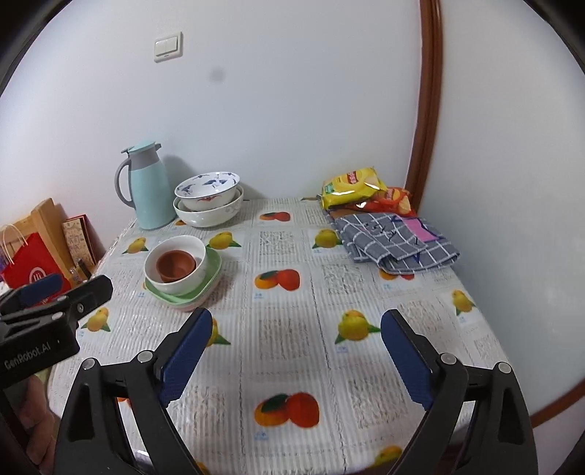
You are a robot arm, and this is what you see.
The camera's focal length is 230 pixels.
the spot at pixel x=170, y=213 distance from the grey checked cloth at x=395, y=243 (centimetres) ... 59.9
the grey checked cloth at x=395, y=243 depth value (centimetres) ... 47.3
the spot at pixel x=254, y=217 z distance from camera (centimetres) ... 59.2
the spot at pixel x=237, y=335 observed depth (centimetres) ... 32.5
3D dist the spot at pixel x=355, y=439 to the spot at pixel x=254, y=217 (centimetres) ... 54.0
camera-to-spot at pixel x=420, y=284 distance (centimetres) ... 41.2
the spot at pixel x=318, y=326 camera range (centimetres) ... 34.3
the spot at pixel x=355, y=439 camera depth (centimetres) ... 19.9
